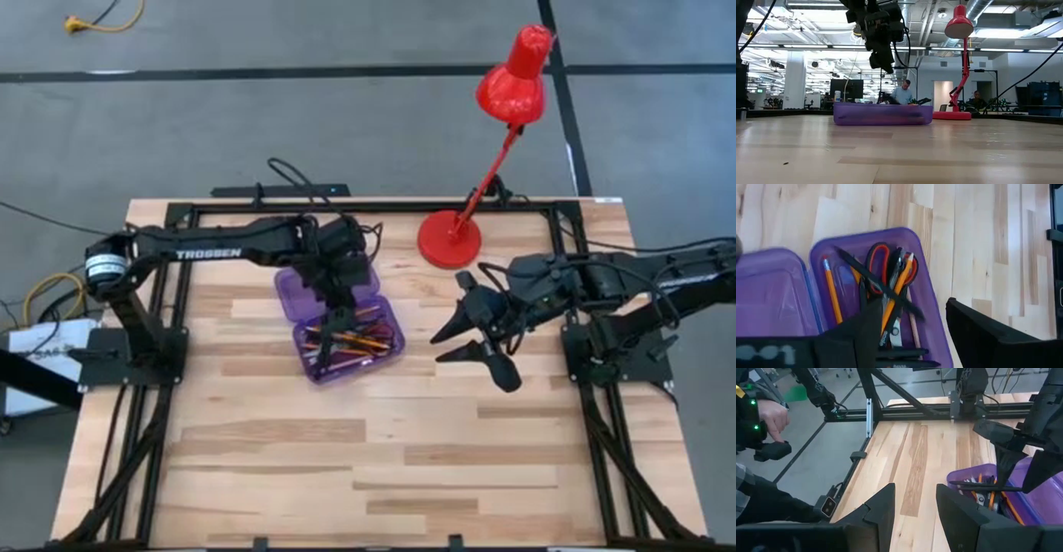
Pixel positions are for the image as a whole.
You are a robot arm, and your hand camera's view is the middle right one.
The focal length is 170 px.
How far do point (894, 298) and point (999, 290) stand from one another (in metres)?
0.225

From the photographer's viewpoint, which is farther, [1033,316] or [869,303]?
[1033,316]

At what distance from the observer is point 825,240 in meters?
0.191

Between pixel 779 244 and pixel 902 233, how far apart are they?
15.5 centimetres

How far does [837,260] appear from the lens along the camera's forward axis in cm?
22.1

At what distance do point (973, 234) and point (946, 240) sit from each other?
62mm

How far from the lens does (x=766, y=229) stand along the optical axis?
0.660ft

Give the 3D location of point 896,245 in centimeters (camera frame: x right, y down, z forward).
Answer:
(-0.5, -4.4, 22.5)

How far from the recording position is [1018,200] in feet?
1.196

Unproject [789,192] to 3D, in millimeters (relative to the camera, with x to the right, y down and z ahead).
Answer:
(-146, -111, 213)

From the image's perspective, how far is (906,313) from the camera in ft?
0.799

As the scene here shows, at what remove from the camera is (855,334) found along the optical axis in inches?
2.41

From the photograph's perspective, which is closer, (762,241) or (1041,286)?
(762,241)

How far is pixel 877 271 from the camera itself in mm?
223

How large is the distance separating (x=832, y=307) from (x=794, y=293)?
4.8 cm

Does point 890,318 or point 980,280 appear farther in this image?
point 980,280

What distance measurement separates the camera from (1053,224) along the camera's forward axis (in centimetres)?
39.5
